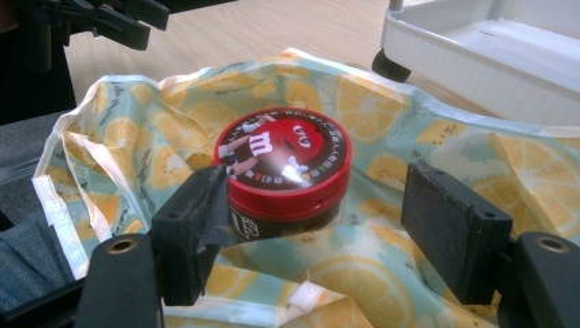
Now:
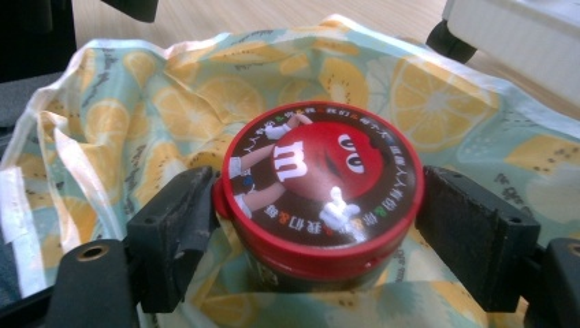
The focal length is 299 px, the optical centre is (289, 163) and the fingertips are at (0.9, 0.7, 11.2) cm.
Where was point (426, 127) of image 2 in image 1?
[363, 124]
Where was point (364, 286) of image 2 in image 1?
[319, 227]
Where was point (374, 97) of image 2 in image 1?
[325, 107]
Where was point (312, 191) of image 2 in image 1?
[276, 160]
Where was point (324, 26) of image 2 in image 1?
[283, 57]
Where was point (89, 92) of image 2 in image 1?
[105, 113]
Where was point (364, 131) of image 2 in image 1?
[311, 123]
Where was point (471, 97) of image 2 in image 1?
[389, 99]
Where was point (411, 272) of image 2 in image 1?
[353, 220]
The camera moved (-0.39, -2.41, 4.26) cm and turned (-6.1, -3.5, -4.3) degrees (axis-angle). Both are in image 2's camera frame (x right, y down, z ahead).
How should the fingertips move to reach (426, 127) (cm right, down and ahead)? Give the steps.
In image 1: (363, 124)
Lens distortion: small
With the camera's turn undone = (363, 124) rotated by (6.1, 3.5, 4.3) degrees = (388, 97)
Parallax in x = 388 - 426 = -38 px
Pixels from centre = 388 - 289 = 99 px
Depth = (focal length × move right - pixels from centre × move ahead) / parallax = (299 × (-0.39) - 99 × 4.26) / (-38) = (-116.61 - 421.74) / (-38) = -538.35 / (-38) = 14.2 cm
Right of the camera = (x - centre x) × depth / focal length = (426 - 289) × 14.2 / 299 = 6.5 cm
Down from the camera = (y - centre y) × depth / focal length = (127 - 163) × 14.2 / 299 = -1.7 cm
Offset = (right, down, depth) - fingertips = (6.5, -1.7, 14.2) - (0.9, 0.7, 11.2) = (5.6, -2.4, 3.0) cm
Between the fingers? no
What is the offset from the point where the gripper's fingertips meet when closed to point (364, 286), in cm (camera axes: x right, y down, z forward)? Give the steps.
In image 1: (319, 227)
Lens distortion: small
With the camera's turn undone = (319, 227) rotated by (6.1, 3.5, 4.3) degrees = (333, 197)
Parallax in y = 197 - 286 = -89 px
Pixels from centre = 197 - 163 = 34 px
Depth = (focal length × move down - pixels from centre × move ahead) / parallax = (299 × (-2.41) - 34 × 4.26) / (-89) = (-720.59 - 144.84) / (-89) = -865.43 / (-89) = 9.7 cm
Right of the camera = (x - centre x) × depth / focal length = (364 - 289) × 9.7 / 299 = 2.4 cm
Down from the camera = (y - centre y) × depth / focal length = (286 - 163) × 9.7 / 299 = 4.0 cm
Offset = (right, down, depth) - fingertips = (2.4, 4.0, 9.7) - (0.9, 0.7, 11.2) = (1.5, 3.3, -1.5) cm
Between the fingers? no
